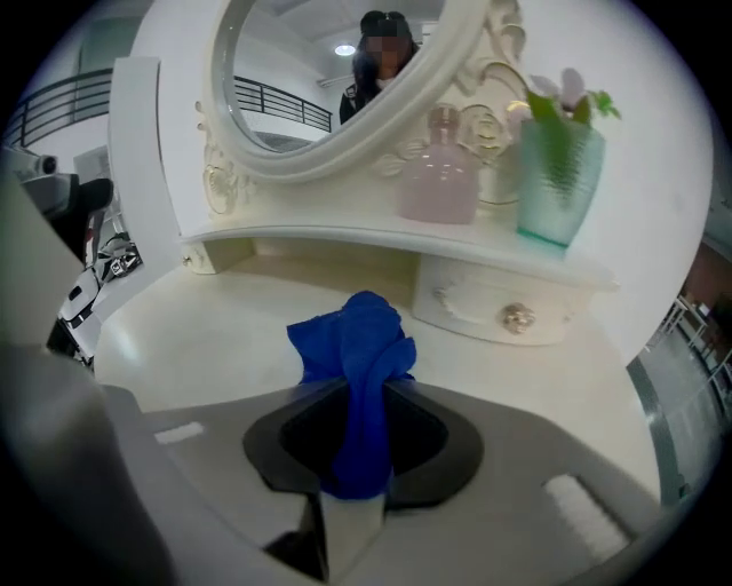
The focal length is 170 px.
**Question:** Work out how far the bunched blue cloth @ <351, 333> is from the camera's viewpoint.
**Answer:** 0.12 meters

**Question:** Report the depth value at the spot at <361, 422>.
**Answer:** 0.09 meters

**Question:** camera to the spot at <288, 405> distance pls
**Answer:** 0.06 meters

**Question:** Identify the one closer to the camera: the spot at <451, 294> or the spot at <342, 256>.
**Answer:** the spot at <451, 294>

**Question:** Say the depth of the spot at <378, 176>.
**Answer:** 0.21 meters

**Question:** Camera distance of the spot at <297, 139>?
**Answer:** 0.22 meters

